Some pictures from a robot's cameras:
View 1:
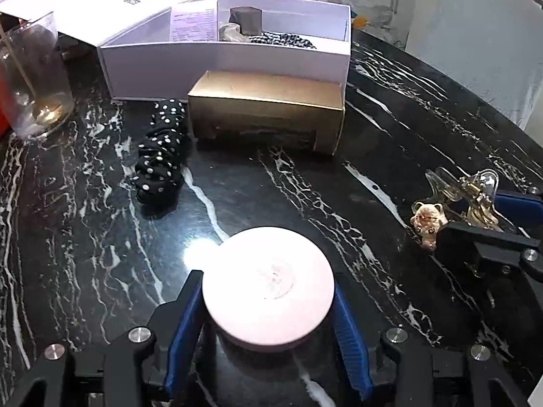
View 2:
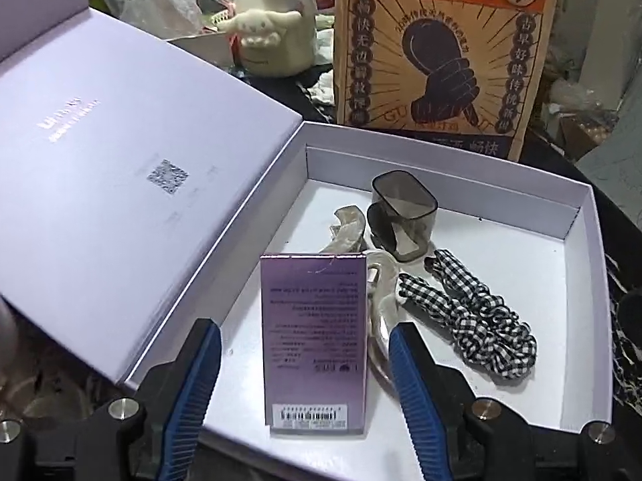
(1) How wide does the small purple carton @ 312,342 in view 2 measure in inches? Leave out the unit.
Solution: 2.0
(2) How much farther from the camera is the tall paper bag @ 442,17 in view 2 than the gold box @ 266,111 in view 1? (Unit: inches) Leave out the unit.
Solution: 2.2
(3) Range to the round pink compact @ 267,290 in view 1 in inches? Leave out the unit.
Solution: 4.0
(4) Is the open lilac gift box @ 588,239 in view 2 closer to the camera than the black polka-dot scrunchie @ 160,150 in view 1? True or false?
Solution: False
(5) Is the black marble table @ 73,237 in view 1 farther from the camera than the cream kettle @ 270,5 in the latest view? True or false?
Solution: False
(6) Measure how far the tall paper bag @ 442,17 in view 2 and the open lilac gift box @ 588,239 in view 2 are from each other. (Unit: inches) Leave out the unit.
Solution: 6.9
